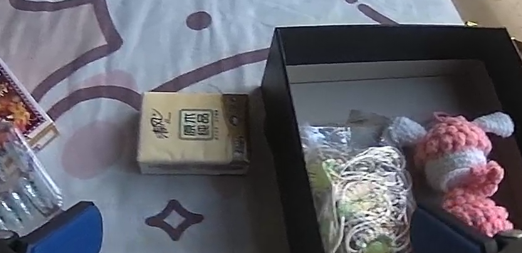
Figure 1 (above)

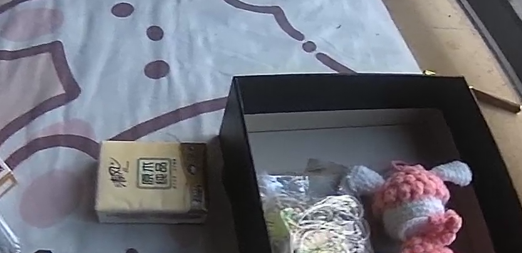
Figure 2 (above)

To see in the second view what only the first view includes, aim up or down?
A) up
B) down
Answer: B
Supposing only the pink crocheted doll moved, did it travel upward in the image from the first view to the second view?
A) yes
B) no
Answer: B
